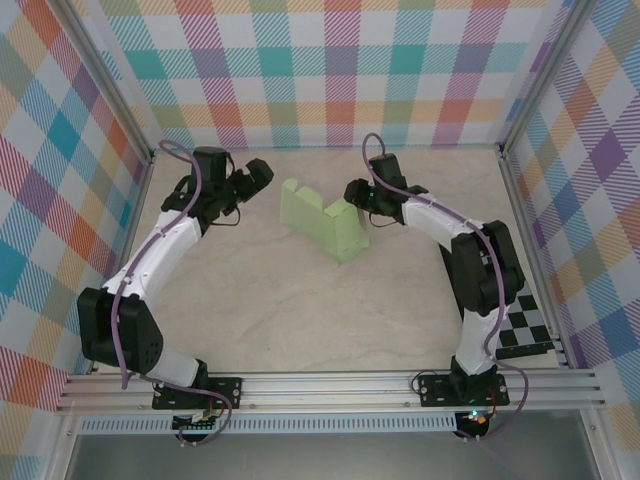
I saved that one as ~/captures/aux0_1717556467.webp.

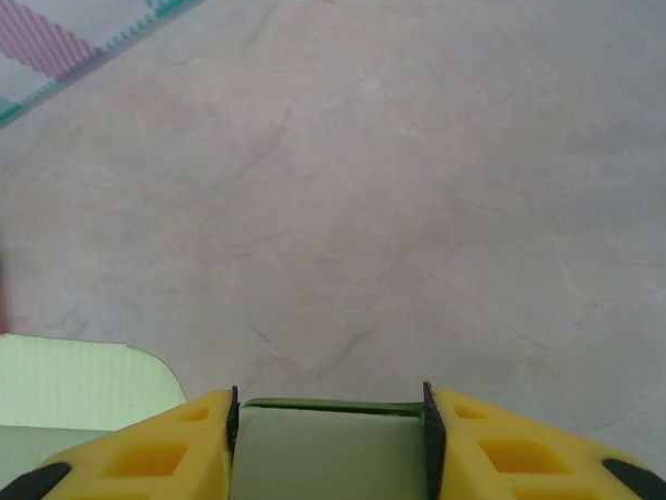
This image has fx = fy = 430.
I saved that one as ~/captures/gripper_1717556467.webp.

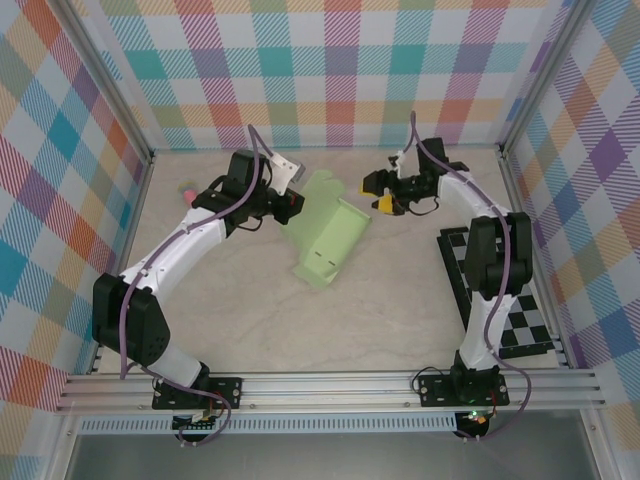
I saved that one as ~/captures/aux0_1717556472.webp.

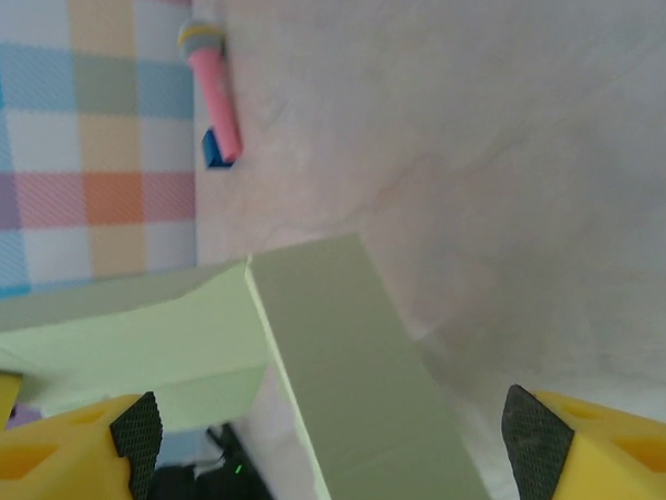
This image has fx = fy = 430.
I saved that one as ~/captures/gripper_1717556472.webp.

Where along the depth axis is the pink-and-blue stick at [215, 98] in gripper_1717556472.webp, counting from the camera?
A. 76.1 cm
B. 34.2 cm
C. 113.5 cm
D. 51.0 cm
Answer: D.
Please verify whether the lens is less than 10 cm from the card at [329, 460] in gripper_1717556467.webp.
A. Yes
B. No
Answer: A.
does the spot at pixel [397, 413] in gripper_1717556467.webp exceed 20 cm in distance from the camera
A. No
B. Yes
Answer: A.
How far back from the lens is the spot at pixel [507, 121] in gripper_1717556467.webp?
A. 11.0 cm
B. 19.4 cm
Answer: B.
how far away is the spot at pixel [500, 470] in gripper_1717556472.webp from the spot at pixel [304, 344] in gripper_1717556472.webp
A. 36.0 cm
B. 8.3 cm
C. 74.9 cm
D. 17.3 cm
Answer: D.
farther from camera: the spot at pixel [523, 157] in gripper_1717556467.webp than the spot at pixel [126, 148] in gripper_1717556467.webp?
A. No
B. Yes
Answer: A.
